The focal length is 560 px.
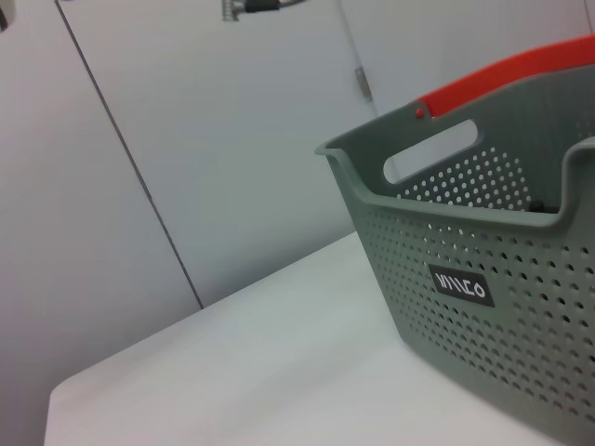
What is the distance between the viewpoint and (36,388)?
32.52 inches

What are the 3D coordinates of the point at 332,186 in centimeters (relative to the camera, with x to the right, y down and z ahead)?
(4.6, -6.2, 87.8)

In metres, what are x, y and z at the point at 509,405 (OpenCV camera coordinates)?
(0.135, 0.118, 0.374)

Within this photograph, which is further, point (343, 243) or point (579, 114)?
point (343, 243)

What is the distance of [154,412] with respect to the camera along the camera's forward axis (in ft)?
1.865

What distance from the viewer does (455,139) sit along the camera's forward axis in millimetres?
898

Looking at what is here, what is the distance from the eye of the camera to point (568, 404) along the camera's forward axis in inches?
12.44

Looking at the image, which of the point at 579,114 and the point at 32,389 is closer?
the point at 579,114

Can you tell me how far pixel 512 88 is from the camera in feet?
1.727

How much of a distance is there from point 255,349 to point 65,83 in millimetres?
435

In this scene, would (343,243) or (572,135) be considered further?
(343,243)

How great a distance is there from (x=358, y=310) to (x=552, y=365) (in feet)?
0.992

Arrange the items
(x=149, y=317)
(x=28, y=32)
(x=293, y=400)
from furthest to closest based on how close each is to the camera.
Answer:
(x=149, y=317)
(x=28, y=32)
(x=293, y=400)

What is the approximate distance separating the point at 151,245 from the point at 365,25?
0.448 meters

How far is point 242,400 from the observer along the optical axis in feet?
1.729

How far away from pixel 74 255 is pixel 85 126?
0.179m

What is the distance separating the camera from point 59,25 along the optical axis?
0.730 metres

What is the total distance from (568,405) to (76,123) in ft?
2.213

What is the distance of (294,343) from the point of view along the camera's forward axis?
1.938 feet

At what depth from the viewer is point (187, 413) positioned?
1.774 ft

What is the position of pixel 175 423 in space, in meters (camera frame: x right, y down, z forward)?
(-0.120, 0.186, 0.534)

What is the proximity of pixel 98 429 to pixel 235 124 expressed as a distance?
0.442 metres

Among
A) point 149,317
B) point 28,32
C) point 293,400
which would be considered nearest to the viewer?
point 293,400
